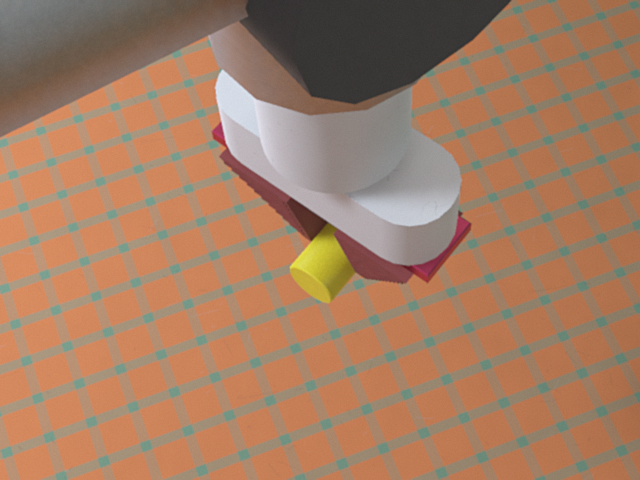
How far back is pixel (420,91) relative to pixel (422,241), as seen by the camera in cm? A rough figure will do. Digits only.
31
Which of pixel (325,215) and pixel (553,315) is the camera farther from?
pixel (553,315)
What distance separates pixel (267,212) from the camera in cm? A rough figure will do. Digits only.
67
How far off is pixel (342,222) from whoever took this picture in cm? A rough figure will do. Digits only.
40
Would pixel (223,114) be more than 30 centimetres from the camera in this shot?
Yes
